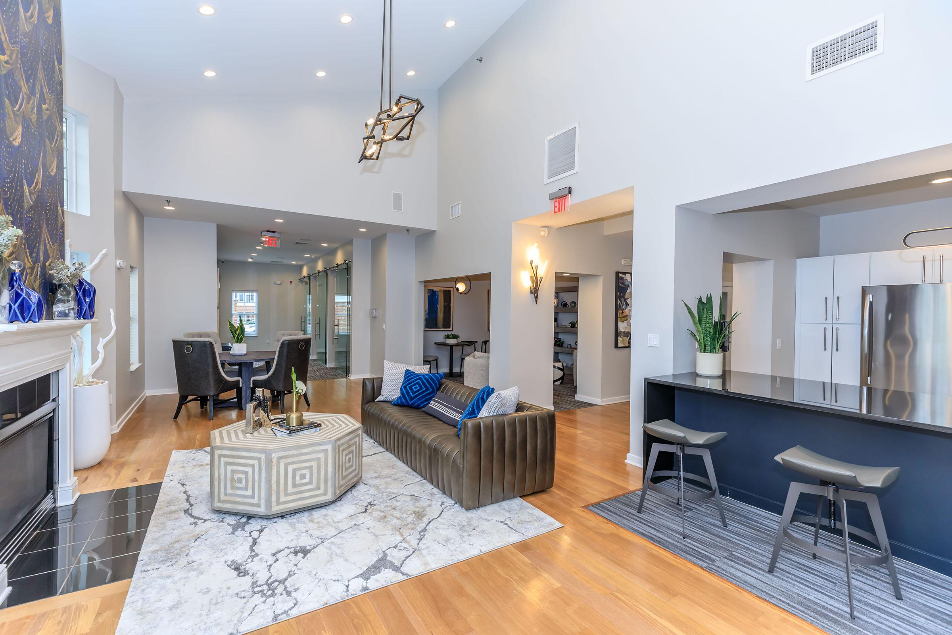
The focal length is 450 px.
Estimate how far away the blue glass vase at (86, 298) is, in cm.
350.2
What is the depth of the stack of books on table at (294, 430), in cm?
333.2
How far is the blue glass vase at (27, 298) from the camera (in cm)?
246.5
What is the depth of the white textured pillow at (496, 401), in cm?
340.8
